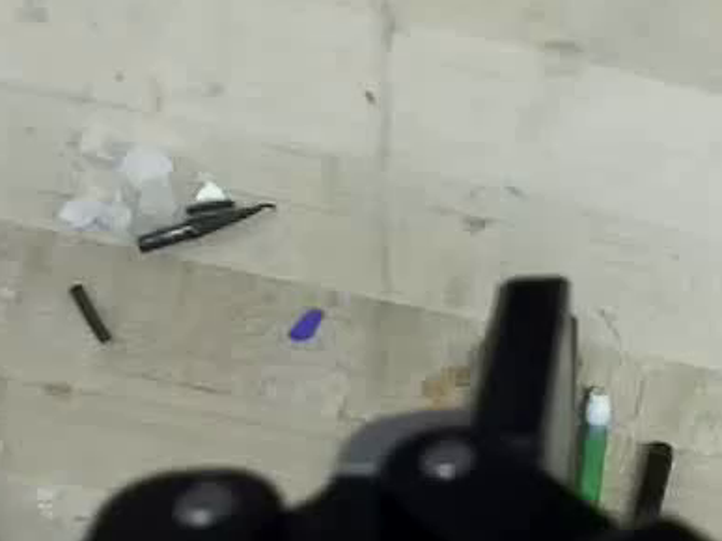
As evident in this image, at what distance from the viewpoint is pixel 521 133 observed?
1.357ft

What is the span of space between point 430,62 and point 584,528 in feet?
1.030

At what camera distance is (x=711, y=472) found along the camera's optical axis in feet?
1.487

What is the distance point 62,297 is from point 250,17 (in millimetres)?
114

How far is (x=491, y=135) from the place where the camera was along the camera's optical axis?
416 millimetres

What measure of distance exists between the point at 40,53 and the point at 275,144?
0.234 feet

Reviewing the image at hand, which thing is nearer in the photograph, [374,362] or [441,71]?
[441,71]

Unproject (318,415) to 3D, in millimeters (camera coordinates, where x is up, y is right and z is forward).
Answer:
(-47, -12, 469)

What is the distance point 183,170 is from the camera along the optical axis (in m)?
0.439

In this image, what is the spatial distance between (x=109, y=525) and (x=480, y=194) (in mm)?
318

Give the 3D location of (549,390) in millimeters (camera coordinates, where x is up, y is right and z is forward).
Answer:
(-12, 18, 131)

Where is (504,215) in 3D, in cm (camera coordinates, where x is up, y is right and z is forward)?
(1.7, 4.4, 42.7)

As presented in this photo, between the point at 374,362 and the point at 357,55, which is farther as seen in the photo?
the point at 374,362

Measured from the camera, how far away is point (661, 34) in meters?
0.392

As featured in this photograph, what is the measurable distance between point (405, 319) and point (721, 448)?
0.113m

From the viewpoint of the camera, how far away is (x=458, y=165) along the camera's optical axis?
1.385 feet

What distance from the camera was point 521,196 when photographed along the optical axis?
16.63 inches

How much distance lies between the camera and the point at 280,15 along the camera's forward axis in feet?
1.353

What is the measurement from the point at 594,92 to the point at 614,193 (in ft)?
0.109

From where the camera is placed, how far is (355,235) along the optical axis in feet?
1.438
